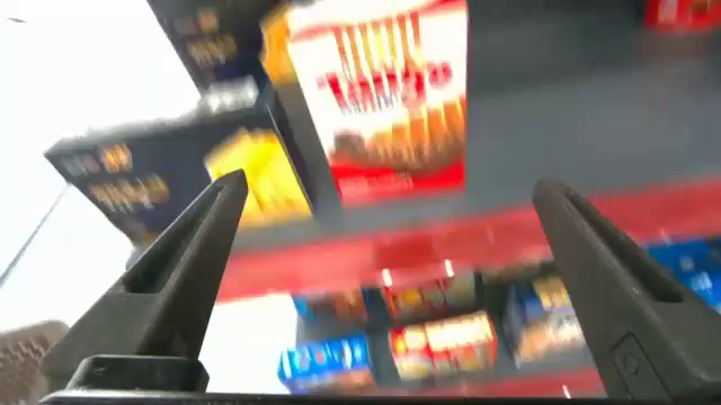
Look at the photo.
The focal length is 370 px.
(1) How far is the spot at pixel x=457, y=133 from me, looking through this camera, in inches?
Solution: It's 9.5 in away.
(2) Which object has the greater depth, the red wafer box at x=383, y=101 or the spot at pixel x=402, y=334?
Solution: It's the spot at pixel x=402, y=334.
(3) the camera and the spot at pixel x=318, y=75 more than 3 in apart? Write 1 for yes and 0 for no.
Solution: 1
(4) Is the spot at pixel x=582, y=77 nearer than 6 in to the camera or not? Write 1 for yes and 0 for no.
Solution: 0
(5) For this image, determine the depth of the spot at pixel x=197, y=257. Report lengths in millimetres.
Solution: The camera is 89 mm from the spot at pixel x=197, y=257.
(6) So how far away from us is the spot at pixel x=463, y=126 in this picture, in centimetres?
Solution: Maybe 23.7 cm.
